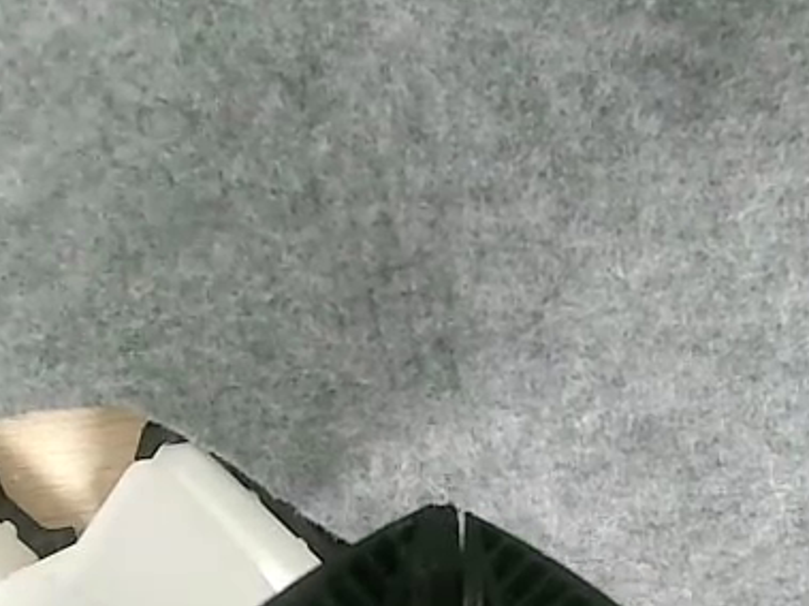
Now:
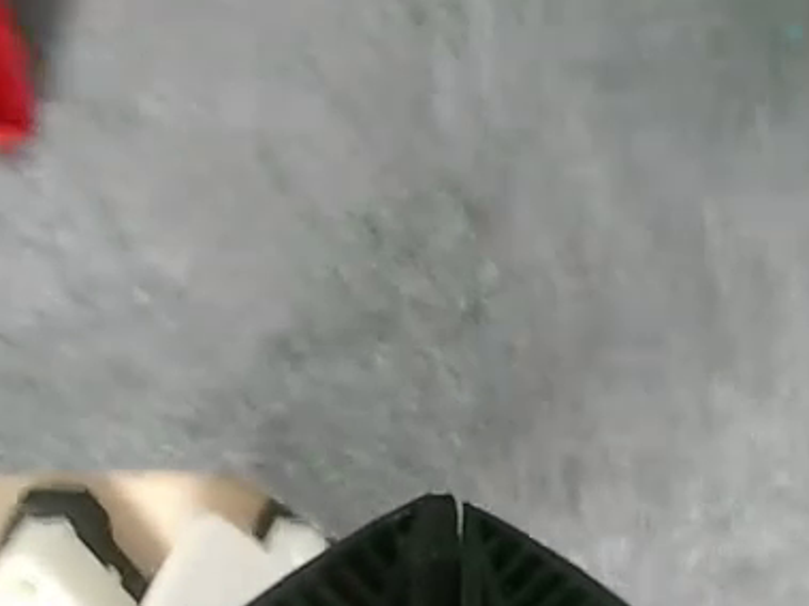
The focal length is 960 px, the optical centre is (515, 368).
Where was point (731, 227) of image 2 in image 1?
[550, 52]
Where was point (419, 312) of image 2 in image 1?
[253, 196]
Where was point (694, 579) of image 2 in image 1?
[597, 444]
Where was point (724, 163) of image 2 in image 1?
out of view
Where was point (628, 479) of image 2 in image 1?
[505, 345]
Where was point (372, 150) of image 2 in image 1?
[167, 28]
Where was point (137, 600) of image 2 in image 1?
[37, 552]
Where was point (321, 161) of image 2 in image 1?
[118, 48]
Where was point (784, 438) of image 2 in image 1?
[656, 275]
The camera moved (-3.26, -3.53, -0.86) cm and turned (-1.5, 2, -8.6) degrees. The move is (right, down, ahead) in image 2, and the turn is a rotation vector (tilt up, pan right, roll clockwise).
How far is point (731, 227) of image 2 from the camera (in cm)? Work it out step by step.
Match in image 1: (550, 52)
Lens distortion: small
Corrected for the turn = (550, 52) rotated by (1.5, -2, 8.6) degrees = (566, 31)
Disparity in y = 31 - 227 = -196 px
Pixels from centre = 31 - 368 = -337 px
Depth = (focal length × move down - pixels from centre × move ahead) / disparity = (960 × (-3.53) - (-337) × (-0.86)) / (-196) = (-3388.8 - 289.82) / (-196) = -3678.62 / (-196) = 18.8 cm
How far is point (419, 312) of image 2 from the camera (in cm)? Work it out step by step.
Match in image 1: (253, 196)
Lens distortion: small
Corrected for the turn = (253, 196) rotated by (1.5, -2, 8.6) degrees = (246, 128)
Disparity in y = 128 - 312 = -184 px
Pixels from centre = 128 - 368 = -240 px
Depth = (focal length × move down - pixels from centre × move ahead) / disparity = (960 × (-3.53) - (-240) × (-0.86)) / (-184) = (-3388.8 - 206.4) / (-184) = -3595.2 / (-184) = 19.5 cm
